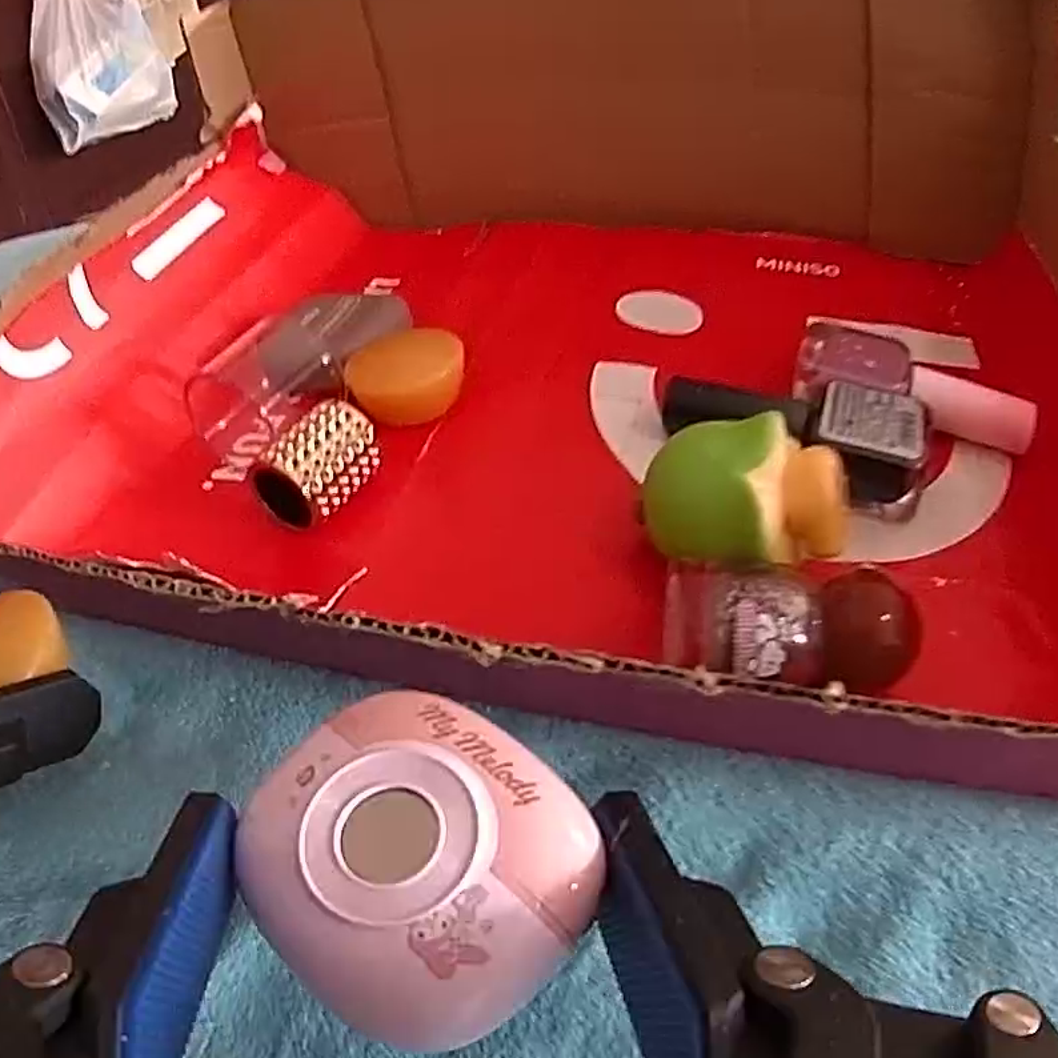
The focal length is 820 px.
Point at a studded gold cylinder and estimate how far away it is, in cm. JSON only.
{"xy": [321, 457], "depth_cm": 21.4}
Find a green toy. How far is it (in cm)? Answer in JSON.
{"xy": [728, 488], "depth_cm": 16.4}
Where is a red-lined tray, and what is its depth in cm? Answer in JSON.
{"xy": [1046, 577], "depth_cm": 16.3}
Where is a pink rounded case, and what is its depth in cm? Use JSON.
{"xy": [417, 866], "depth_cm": 9.7}
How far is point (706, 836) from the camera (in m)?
0.149
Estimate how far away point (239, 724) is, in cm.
19.0
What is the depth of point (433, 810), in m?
0.101
